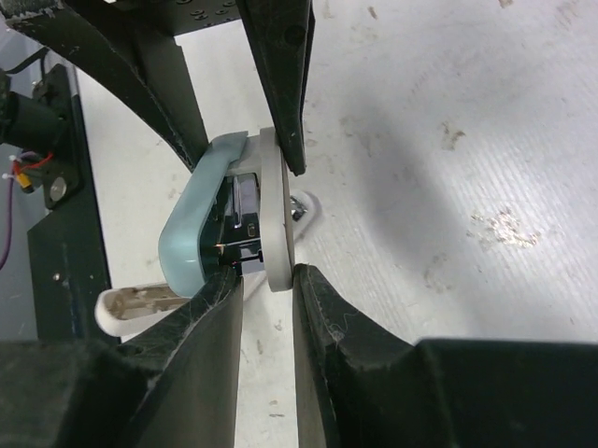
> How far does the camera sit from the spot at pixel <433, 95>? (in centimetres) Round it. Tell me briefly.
29 centimeters, roughly.
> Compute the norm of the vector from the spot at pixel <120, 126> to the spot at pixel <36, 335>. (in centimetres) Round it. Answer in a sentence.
I'd say 27 centimeters.
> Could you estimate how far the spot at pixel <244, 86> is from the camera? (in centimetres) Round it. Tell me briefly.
37 centimeters, roughly.
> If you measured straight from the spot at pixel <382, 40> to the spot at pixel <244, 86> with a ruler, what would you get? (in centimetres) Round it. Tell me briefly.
Approximately 13 centimeters.
